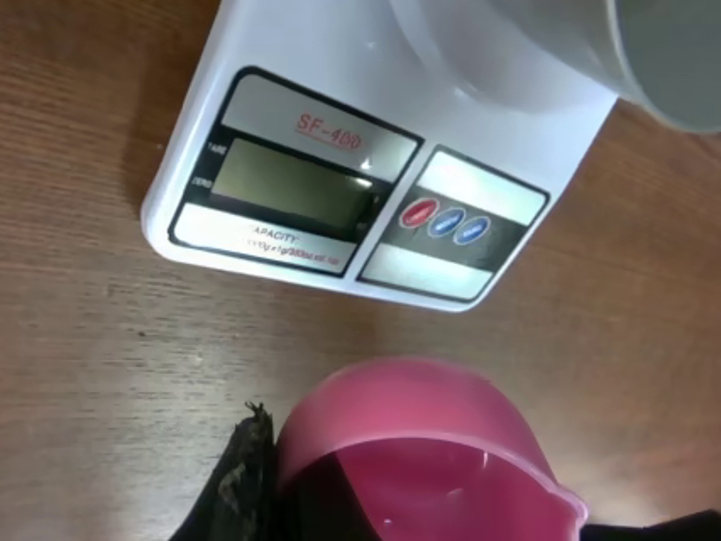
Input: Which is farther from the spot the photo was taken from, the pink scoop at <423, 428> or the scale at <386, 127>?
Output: the scale
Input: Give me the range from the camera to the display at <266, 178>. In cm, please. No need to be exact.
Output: 16cm
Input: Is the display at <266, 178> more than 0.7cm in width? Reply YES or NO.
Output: YES
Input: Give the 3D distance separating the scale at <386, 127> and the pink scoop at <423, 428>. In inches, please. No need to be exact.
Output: 5in
